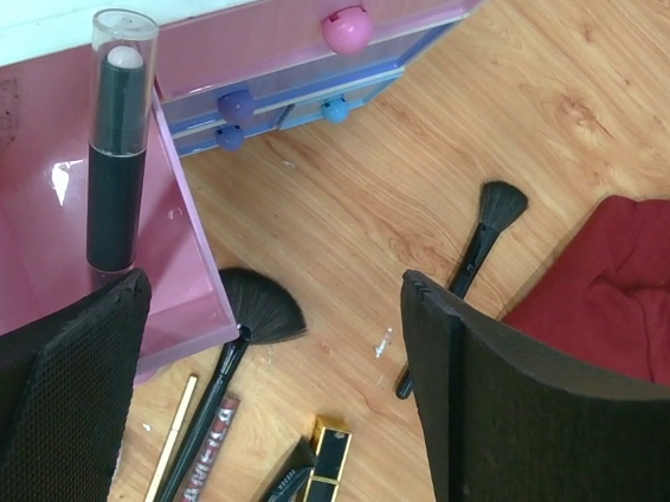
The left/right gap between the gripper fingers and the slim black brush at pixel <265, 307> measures 1.7 cm to the left.
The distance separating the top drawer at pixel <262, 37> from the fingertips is 8.9 cm.
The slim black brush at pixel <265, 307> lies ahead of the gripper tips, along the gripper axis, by 10.6 cm.
